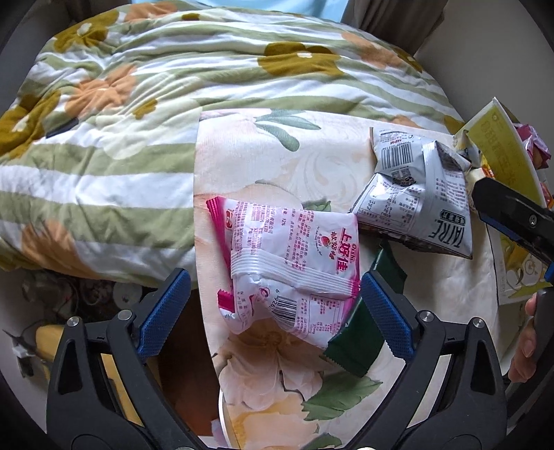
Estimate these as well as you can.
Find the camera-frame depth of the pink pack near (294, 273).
10.9 centimeters
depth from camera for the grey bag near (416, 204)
13.0 centimeters
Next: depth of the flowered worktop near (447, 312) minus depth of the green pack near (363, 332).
4.3 centimeters
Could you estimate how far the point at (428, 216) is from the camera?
12.5 centimeters
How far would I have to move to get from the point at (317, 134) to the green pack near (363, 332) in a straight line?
17.3 centimeters
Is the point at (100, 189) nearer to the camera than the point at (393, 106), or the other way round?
the point at (100, 189)
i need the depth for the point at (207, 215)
14.5 centimeters
